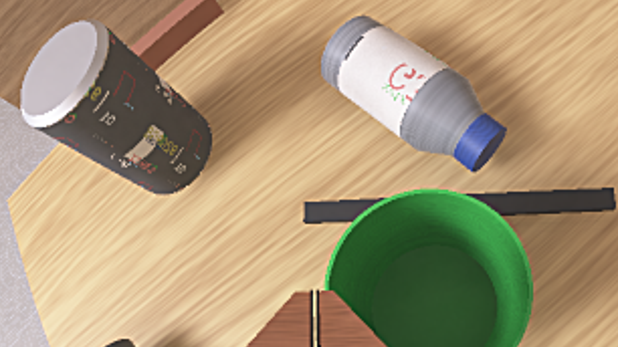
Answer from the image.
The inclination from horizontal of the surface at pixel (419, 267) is 0°.
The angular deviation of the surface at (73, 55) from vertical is 90°.
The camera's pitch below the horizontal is 63°.
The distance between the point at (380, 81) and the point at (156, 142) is 131 mm.
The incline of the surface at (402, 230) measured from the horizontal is 88°.
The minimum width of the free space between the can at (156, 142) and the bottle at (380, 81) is 86 mm.
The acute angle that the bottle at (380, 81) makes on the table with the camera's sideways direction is 47°.
